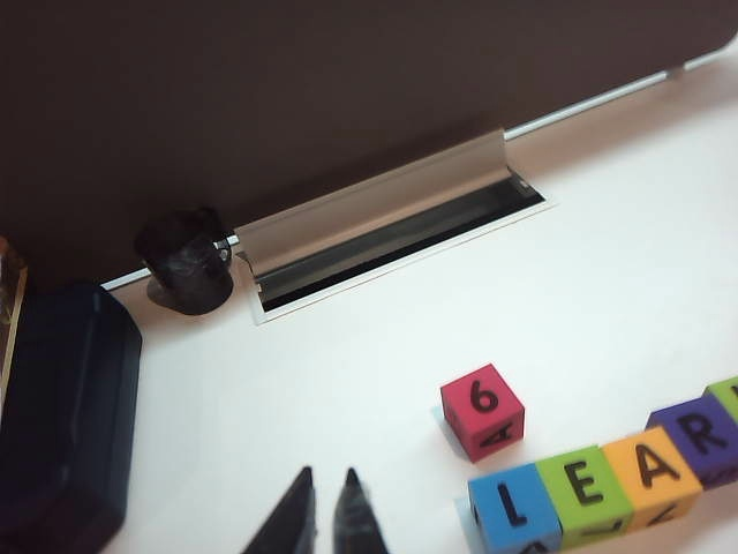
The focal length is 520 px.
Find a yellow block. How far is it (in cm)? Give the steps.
Position in the image: (660, 484)
Opposite edges: (640, 433), (667, 520)
Size in pixels = sqrt((667 - 640)**2 + (520 - 433)**2) = 91 px
Real size ~ 6.3 cm
Depth = focal length * real size / size in pixels = 520 * 6.3 / 91 = 36.0 cm
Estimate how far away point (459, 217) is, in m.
0.666
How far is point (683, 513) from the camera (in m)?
0.383
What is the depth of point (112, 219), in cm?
59.7
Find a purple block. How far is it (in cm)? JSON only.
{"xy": [700, 427], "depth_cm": 38.5}
